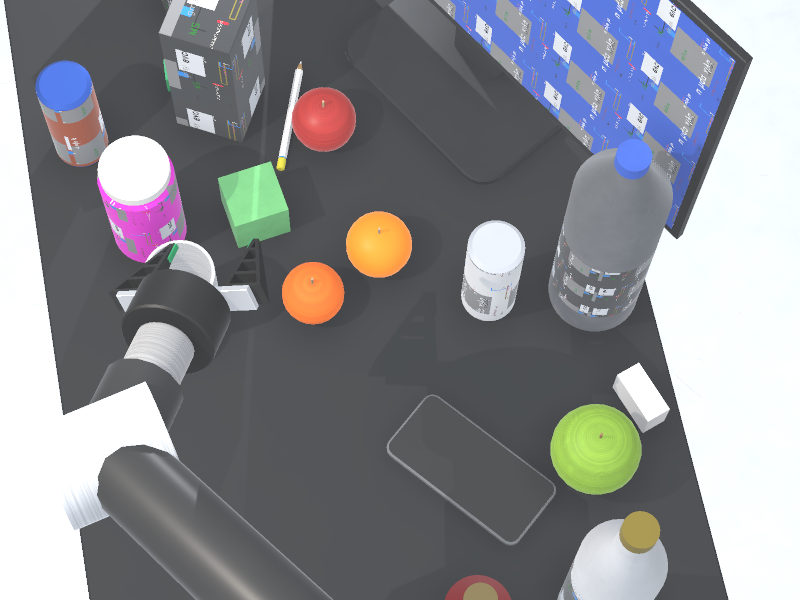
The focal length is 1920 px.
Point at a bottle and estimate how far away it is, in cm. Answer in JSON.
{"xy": [609, 236], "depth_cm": 165.9}
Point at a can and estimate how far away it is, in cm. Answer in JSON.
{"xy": [492, 270], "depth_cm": 175.6}
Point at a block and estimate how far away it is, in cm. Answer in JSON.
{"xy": [254, 204], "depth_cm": 185.9}
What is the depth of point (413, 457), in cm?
182.0
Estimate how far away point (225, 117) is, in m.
1.898
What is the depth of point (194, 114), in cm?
191.5
